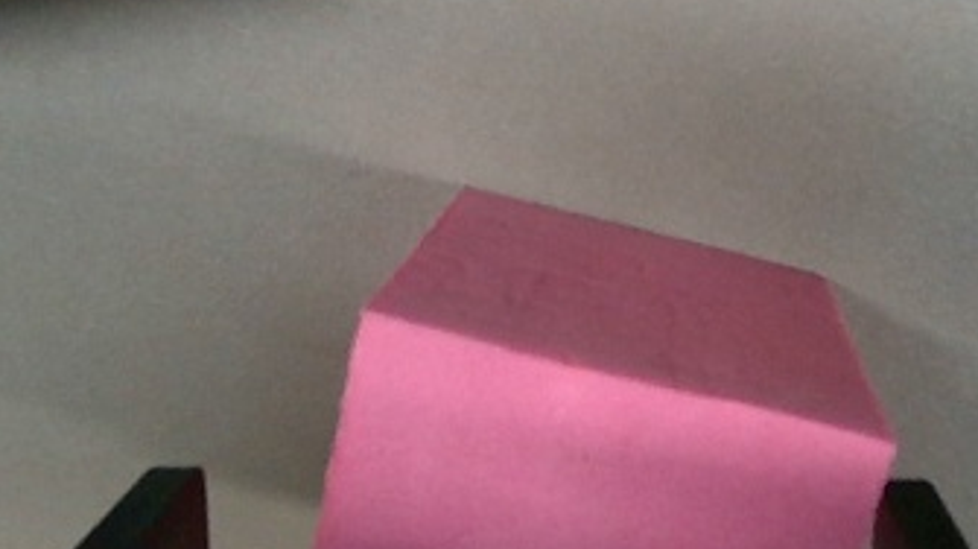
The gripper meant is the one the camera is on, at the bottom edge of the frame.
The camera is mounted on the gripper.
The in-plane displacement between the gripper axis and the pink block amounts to eleven millimetres to the right and twenty-nine millimetres up.
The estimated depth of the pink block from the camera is one hundred twenty-three millimetres.
